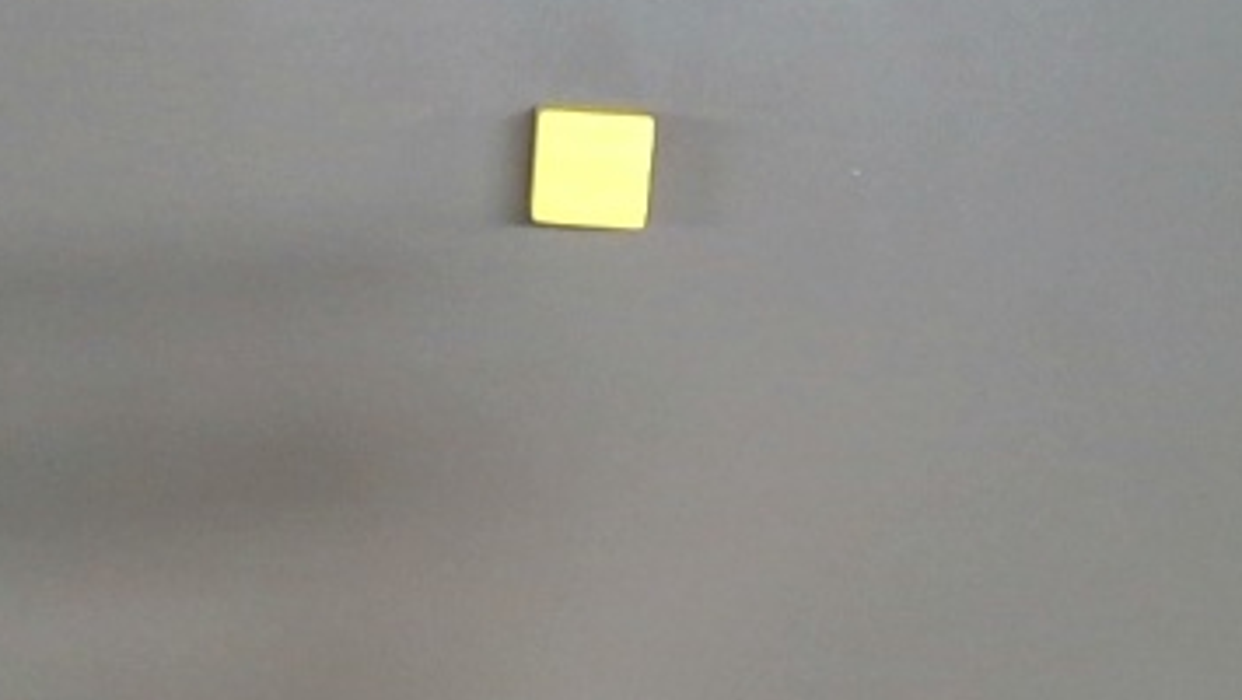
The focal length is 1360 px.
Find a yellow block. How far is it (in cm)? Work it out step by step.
Position in the image: (593, 152)
Endpoints: (533, 169), (648, 169)
Size in the image = 648 - 533 = 115 px
Actual size ~ 5.0 cm
Distance = focal length * actual size / size in the image = 1360 * 5.0 / 115 = 59.1 cm
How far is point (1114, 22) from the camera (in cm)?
62.0
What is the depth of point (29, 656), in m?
0.686
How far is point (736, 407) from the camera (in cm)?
65.7
